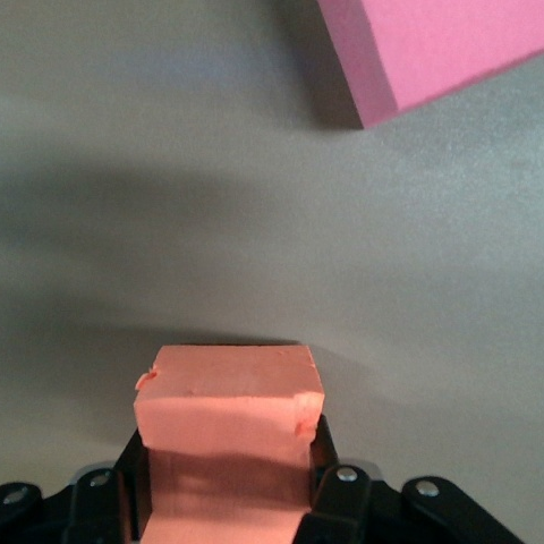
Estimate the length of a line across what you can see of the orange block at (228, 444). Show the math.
True size ≈ 5.0 cm
Endpoints: (145, 444), (308, 444)
Apparent size = 308 − 145 = 163 px
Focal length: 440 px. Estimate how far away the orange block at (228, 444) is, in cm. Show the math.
Depth = focal length × true size / apparent size = 440 × 5.0 / 163 = 13.5 cm
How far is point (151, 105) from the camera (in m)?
0.18
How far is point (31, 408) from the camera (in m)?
0.21
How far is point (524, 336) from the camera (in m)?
0.19
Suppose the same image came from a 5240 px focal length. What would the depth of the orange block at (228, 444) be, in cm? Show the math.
Depth = focal length × true size / apparent size = 5240 × 5.0 / 163 = 160.7 cm
